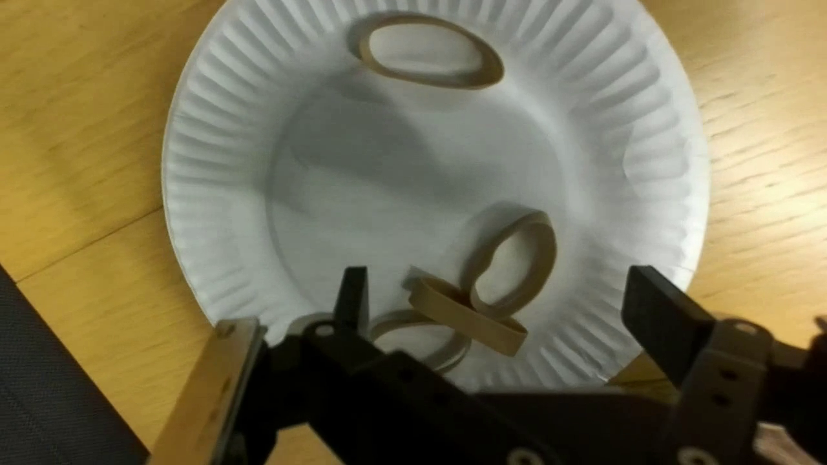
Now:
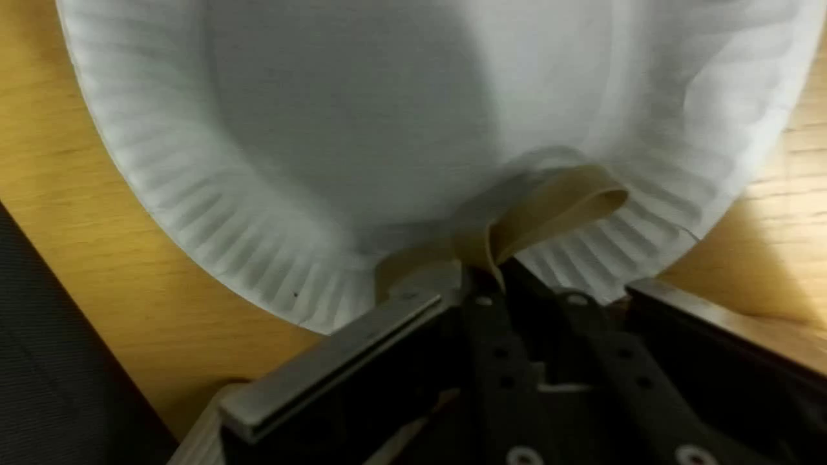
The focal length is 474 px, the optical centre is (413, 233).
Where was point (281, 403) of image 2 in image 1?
on the gripper
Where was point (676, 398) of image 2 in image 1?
on the gripper
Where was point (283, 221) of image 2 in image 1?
hidden
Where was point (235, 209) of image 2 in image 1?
hidden
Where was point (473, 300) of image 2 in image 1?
on the gripper
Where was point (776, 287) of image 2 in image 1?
hidden
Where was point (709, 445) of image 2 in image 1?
on the gripper
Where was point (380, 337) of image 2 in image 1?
on the gripper
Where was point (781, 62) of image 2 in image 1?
[678, 133]
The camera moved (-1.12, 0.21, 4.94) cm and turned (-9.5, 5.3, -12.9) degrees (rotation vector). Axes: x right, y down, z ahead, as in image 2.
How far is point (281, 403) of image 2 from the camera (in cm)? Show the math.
In image 1: it moves with the camera, so can't triangulate
Estimated depth ~ 8.8 cm
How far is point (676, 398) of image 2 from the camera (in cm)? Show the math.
In image 1: it moves with the camera, so can't triangulate
Estimated depth ~ 8.3 cm
